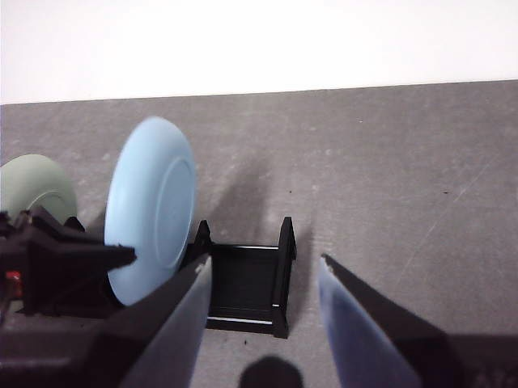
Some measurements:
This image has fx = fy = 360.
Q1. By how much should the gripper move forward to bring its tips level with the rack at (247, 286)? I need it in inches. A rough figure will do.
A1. Approx. 11 inches

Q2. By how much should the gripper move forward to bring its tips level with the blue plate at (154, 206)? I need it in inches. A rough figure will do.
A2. Approx. 8 inches

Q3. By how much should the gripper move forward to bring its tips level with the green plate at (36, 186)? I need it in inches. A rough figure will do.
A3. Approx. 11 inches

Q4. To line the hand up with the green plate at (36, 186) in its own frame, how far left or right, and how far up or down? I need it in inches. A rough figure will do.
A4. 10 inches to the left; 3 inches down

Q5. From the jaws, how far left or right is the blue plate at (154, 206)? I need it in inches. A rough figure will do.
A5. 4 inches to the left

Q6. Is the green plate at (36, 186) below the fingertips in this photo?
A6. No

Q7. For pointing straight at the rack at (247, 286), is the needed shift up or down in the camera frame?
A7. Down

